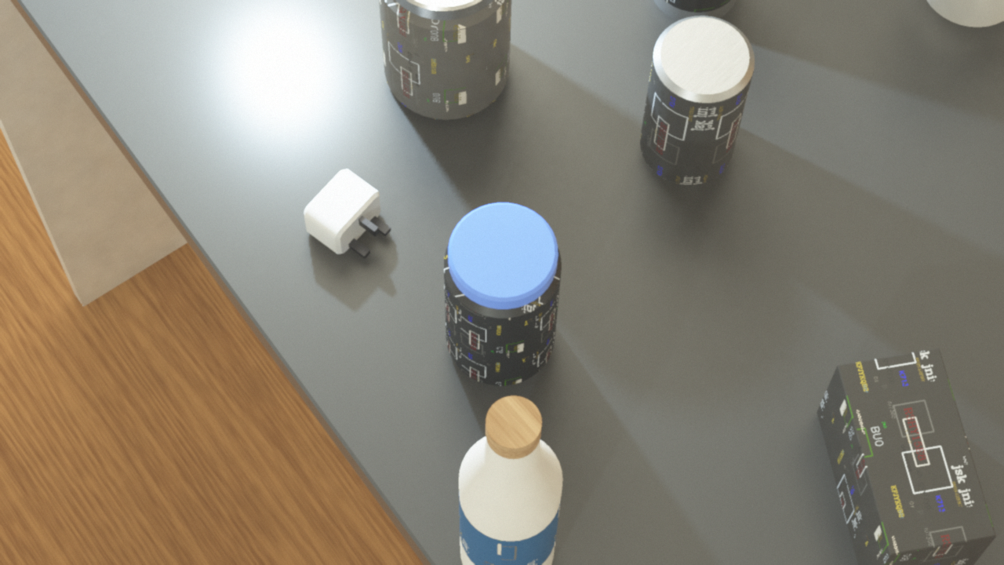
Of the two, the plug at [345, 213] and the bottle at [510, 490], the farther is the plug.
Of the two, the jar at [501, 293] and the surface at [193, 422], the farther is the surface at [193, 422].
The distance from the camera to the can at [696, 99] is 126 cm.
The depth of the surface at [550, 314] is 123 cm.
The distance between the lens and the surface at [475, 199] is 136 cm.
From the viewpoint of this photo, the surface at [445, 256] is 121 cm away.
